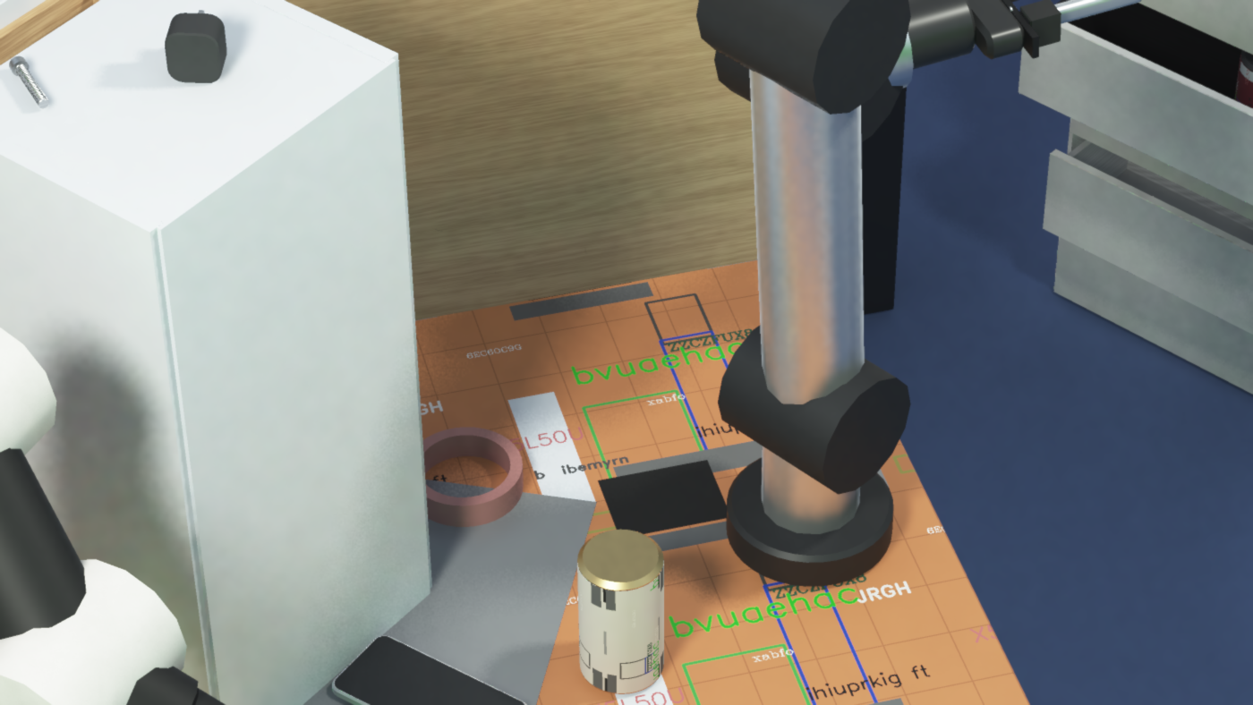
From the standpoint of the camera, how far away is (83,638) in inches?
82.04

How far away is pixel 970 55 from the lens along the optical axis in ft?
15.30

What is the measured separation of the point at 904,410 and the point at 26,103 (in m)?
0.75

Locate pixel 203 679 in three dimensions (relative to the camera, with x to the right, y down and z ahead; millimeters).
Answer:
(-314, 243, 2494)

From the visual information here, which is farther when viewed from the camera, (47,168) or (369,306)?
(369,306)

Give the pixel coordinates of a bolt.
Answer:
[28,80]

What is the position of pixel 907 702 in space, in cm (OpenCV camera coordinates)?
(21.8, 27.2, 260.8)

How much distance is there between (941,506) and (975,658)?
4.395 ft

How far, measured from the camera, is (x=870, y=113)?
8.653 ft

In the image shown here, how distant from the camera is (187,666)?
2.50 metres

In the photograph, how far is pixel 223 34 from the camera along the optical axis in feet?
7.64

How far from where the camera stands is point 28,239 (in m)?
2.31

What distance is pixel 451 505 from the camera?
9.003 feet

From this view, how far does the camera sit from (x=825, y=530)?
8.858ft

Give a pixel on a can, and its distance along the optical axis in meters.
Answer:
[621,611], 2.552 meters

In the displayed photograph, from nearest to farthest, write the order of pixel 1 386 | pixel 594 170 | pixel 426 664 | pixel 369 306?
pixel 1 386
pixel 369 306
pixel 426 664
pixel 594 170

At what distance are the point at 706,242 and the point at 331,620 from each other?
72.2 cm

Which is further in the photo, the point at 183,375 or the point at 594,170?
the point at 594,170

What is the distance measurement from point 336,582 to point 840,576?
0.41m
